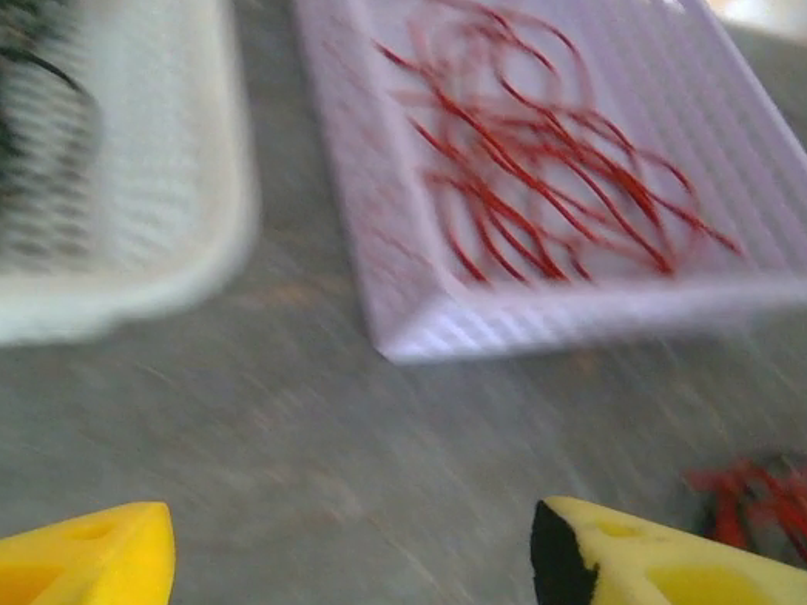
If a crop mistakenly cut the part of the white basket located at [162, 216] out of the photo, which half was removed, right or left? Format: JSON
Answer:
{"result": "left"}
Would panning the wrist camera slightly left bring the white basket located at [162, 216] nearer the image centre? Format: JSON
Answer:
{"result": "yes"}
